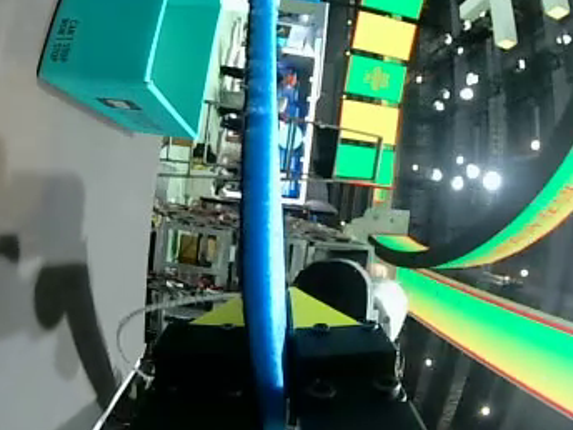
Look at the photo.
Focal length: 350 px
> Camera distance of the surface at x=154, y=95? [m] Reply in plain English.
The depth is 0.36 meters.
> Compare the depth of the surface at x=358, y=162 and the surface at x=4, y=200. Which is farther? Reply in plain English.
Probably the surface at x=358, y=162.
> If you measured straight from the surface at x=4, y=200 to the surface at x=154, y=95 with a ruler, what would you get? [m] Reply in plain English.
Just about 0.21 meters.
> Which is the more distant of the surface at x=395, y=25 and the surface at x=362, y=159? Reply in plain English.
I think the surface at x=395, y=25.
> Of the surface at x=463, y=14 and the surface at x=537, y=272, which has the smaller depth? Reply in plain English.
The surface at x=537, y=272 is nearer.
